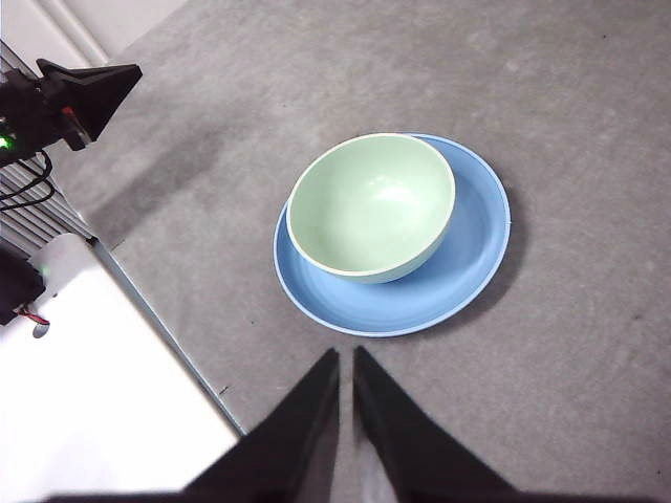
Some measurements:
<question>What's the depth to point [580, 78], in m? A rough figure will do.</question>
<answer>0.45 m.</answer>
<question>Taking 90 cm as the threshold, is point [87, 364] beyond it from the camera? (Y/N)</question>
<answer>N.</answer>
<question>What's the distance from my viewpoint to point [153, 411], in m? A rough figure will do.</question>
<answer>0.39 m.</answer>
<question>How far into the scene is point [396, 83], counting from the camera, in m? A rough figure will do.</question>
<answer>0.51 m.</answer>
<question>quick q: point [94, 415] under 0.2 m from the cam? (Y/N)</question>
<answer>N.</answer>
